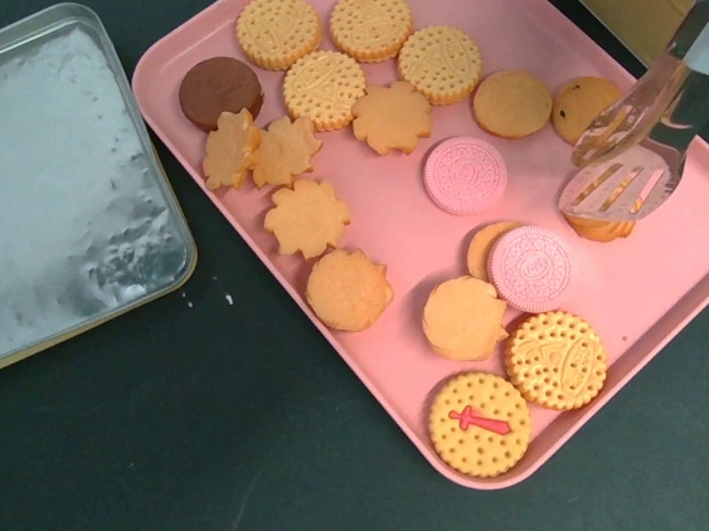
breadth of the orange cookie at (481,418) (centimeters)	4.7
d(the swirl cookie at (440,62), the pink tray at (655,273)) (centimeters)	16.2
